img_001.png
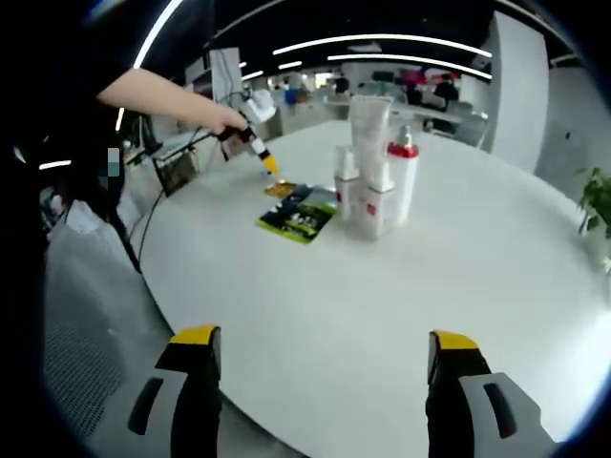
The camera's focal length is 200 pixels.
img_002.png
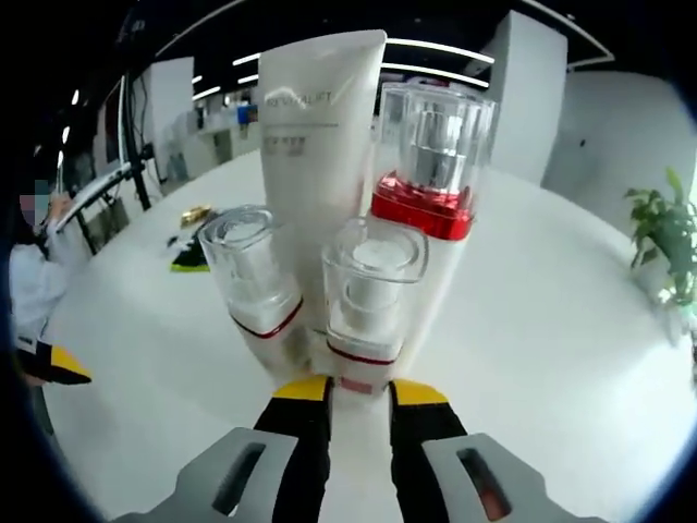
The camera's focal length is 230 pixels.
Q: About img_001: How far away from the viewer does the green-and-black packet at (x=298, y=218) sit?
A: 332 millimetres
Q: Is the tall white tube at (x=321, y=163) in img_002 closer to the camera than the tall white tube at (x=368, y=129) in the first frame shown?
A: Yes
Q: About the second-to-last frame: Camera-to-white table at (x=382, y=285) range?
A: 224 millimetres
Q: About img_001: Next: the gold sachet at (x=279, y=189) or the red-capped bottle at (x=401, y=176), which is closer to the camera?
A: The red-capped bottle
